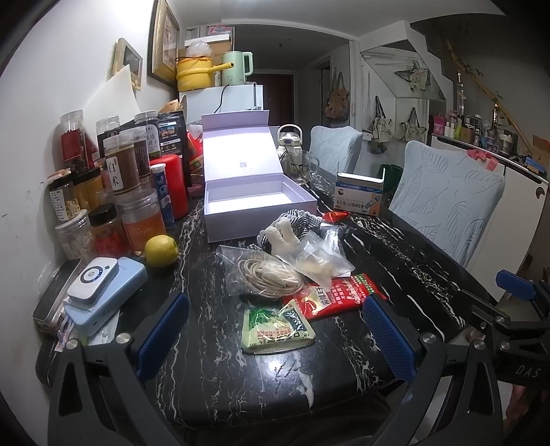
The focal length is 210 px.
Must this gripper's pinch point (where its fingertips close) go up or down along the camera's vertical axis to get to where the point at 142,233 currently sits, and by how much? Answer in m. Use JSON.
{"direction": "up", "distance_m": 0.032}

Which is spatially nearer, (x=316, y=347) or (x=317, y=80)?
(x=316, y=347)

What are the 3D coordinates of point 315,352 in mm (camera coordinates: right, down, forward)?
(44, 129, 195)

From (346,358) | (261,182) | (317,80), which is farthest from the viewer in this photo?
(317,80)

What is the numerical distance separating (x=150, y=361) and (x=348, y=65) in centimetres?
262.1

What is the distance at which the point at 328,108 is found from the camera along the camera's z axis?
2.240m

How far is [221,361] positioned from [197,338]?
0.044 metres

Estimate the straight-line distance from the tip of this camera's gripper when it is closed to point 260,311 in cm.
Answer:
11.9

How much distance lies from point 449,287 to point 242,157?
0.601 meters

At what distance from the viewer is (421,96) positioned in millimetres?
1813

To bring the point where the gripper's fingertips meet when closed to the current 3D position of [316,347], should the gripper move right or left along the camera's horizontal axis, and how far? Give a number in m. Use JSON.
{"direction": "right", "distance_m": 0.046}

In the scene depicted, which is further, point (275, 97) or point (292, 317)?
point (275, 97)

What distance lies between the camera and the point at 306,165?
657 millimetres

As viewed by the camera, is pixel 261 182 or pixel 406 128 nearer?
pixel 261 182

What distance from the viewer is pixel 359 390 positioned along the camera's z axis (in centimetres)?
15.0

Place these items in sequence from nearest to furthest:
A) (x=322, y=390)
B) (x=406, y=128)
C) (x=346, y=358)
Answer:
1. (x=322, y=390)
2. (x=346, y=358)
3. (x=406, y=128)

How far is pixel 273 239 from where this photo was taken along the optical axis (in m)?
0.311

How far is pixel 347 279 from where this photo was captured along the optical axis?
0.921 ft

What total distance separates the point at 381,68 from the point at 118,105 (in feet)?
8.401

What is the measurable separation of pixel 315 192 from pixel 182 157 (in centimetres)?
41.1

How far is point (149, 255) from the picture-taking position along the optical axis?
291 mm

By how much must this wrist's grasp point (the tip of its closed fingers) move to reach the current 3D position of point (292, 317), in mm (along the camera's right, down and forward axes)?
(21, 62, 94)

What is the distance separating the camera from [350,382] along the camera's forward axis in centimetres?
16.0

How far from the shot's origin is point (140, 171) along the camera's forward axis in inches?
13.62

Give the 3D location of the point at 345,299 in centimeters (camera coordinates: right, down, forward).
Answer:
(9.1, 8.7, 24.9)

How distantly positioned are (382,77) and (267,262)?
8.589 feet

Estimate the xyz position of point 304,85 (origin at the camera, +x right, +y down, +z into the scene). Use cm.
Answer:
(55.9, -270.7, 318.4)
